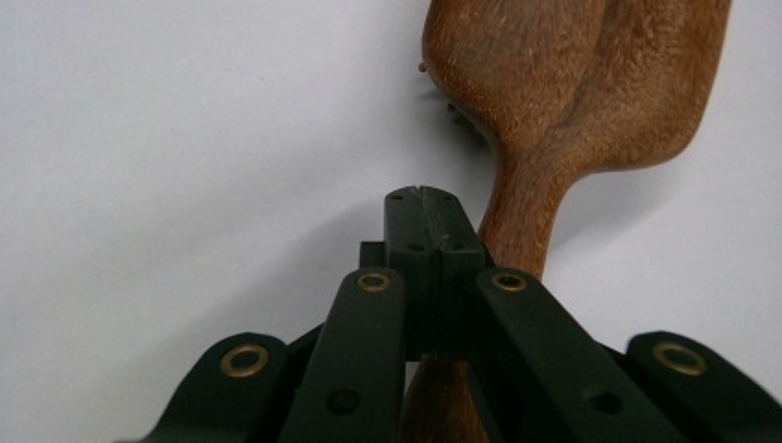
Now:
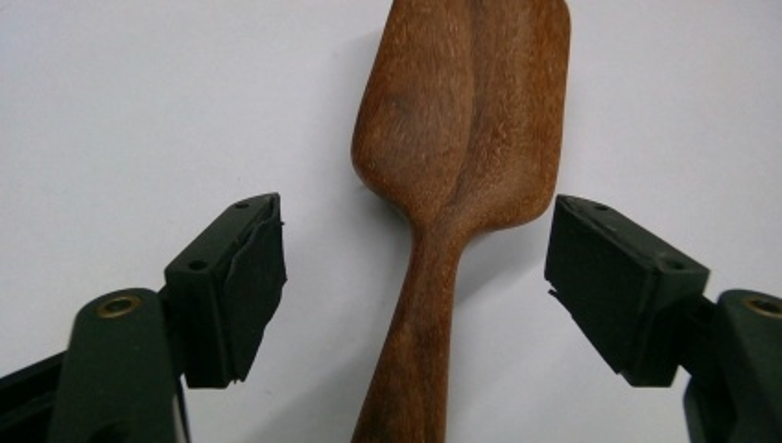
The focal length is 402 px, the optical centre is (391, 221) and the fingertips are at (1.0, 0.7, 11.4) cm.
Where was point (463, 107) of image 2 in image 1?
out of view
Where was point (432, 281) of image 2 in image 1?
[523, 230]
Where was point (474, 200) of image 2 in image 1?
[596, 124]
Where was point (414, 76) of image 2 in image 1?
out of view
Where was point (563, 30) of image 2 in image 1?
out of view
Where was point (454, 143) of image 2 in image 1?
[578, 37]
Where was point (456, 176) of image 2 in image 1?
[575, 86]
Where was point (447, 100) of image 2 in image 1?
out of view
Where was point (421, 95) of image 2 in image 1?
out of view
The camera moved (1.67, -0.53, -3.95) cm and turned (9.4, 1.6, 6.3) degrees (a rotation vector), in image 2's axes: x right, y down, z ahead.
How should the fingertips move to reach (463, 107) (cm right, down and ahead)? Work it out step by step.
Match in image 1: out of view, so can't triangulate
Depth ≈ 15.4 cm
Right of the camera = (x - centre x) * depth / focal length = (463 - 391) * 15.4 / 402 = 2.8 cm
Down from the camera = (y - centre y) * depth / focal length = (107 - 221) * 15.4 / 402 = -4.4 cm
Offset = (right, down, depth) - fingertips = (2.8, -4.4, 15.4) - (1.0, 0.7, 11.4) = (1.8, -5.1, 4.0) cm
If I closed now, would that point be between the fingertips? no
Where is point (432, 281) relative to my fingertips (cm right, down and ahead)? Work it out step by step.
Match in image 1: (523, 230)
Lens distortion: small
Without the rotation = (523, 230) rotated by (-9.4, -1.6, -6.3) degrees = (516, 282)
Shift in x = 516 - 432 = 84 px
Pixels from centre = 516 - 391 = 125 px
Depth = (focal length * move right - pixels from centre * move ahead) / shift = (402 * 1.67 - 125 * (-3.95)) / 84 = (671.34 - (-493.75)) / 84 = 1165.09 / 84 = 13.9 cm
Right of the camera = (x - centre x) * depth / focal length = (432 - 391) * 13.9 / 402 = 1.4 cm
Down from the camera = (y - centre y) * depth / focal length = (281 - 221) * 13.9 / 402 = 2.1 cm
Offset = (right, down, depth) - fingertips = (1.4, 2.1, 13.9) - (1.0, 0.7, 11.4) = (0.4, 1.4, 2.5) cm
If I closed now, would that point be between the fingertips? no
